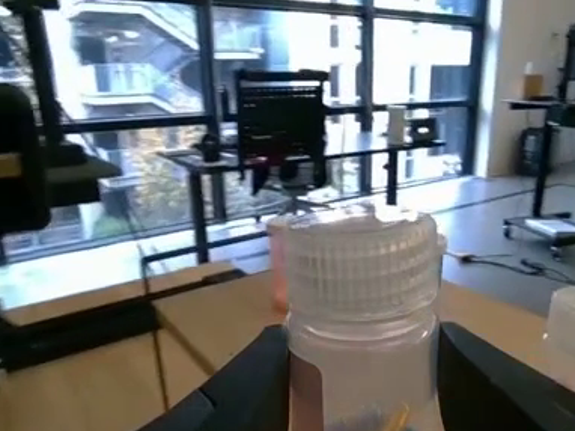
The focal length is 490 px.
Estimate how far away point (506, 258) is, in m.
3.034
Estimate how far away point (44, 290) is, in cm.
280.0
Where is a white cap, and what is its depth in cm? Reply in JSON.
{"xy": [362, 247], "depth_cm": 8.8}
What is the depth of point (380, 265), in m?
0.089
